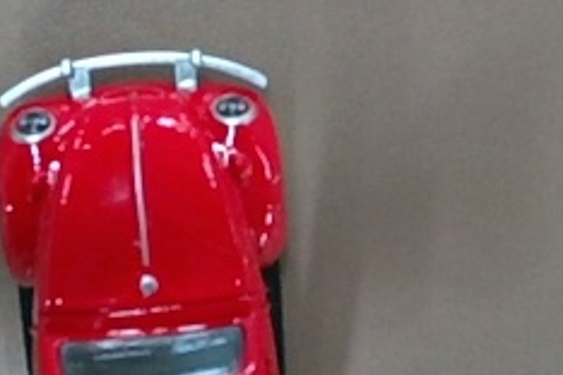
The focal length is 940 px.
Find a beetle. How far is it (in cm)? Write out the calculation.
Location: (140, 215)
Endpoints: (29, 372), (279, 362)
Span in the image = sqrt((279 - 29)**2 + (372 - 362)**2) = 250 px
True span ~ 3.8 cm
Distance from the camera = focal length * true span / span in the image = 940 * 3.8 / 250 = 14.3 cm
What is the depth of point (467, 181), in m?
0.171
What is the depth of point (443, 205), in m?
0.171
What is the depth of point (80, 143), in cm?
14.3
